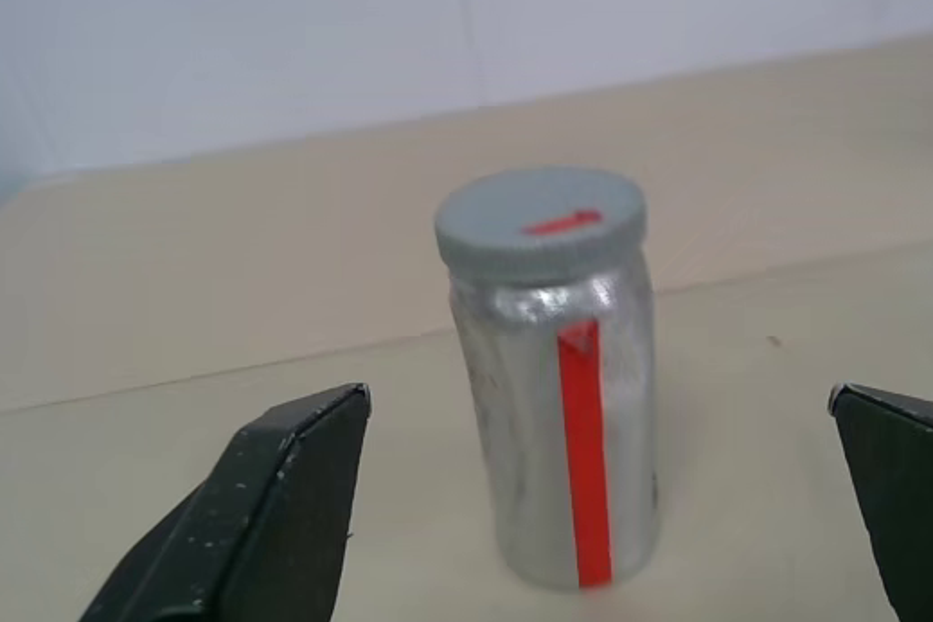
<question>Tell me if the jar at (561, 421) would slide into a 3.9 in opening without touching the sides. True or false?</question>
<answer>true</answer>
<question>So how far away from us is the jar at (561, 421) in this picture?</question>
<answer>I'd say 7.0 in.</answer>
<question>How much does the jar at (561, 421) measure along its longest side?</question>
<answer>I'd put the jar at (561, 421) at 4.5 in.</answer>
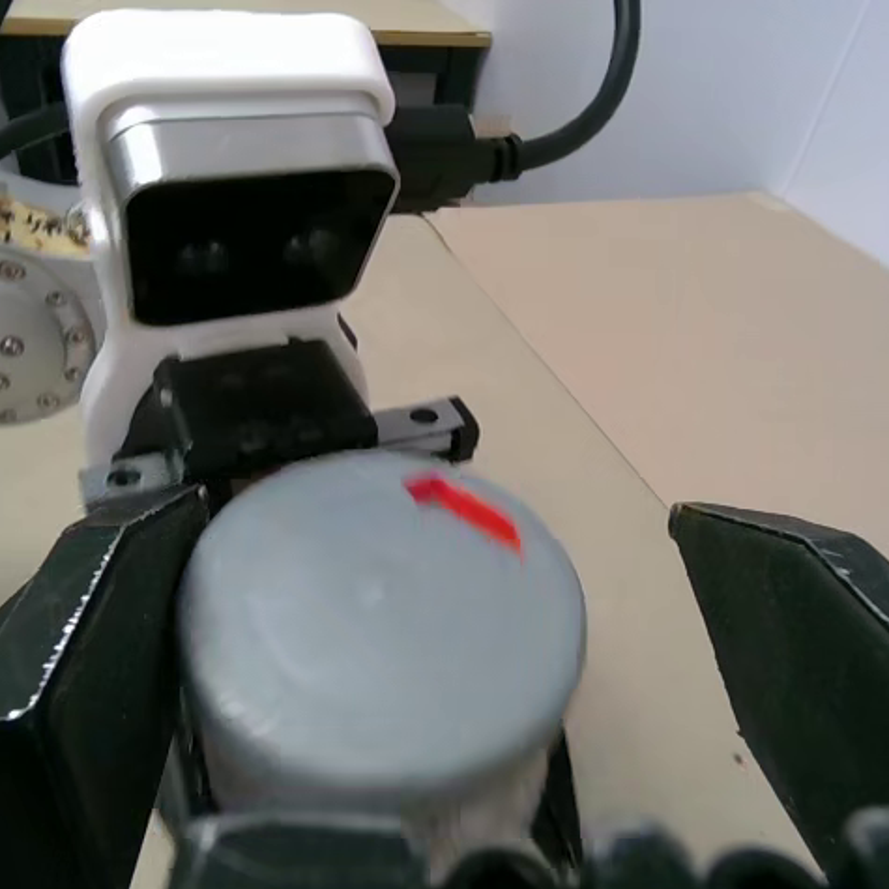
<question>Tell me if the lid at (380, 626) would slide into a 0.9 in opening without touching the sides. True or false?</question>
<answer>false</answer>
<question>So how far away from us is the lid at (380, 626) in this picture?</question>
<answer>I'd say 3.3 in.</answer>
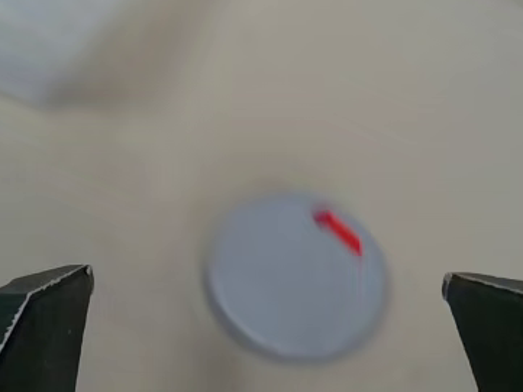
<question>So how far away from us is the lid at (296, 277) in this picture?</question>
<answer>I'd say 7.0 in.</answer>
